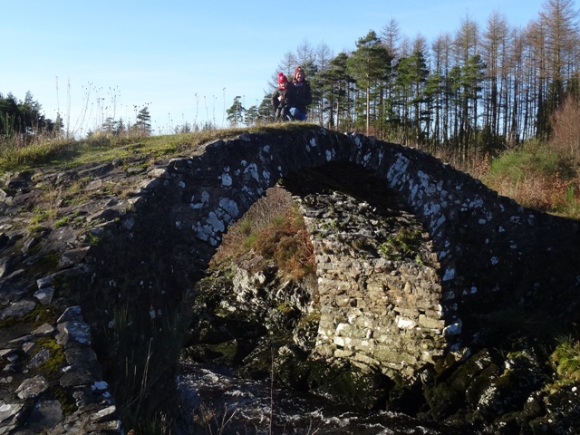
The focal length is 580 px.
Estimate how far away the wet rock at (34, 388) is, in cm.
326.7
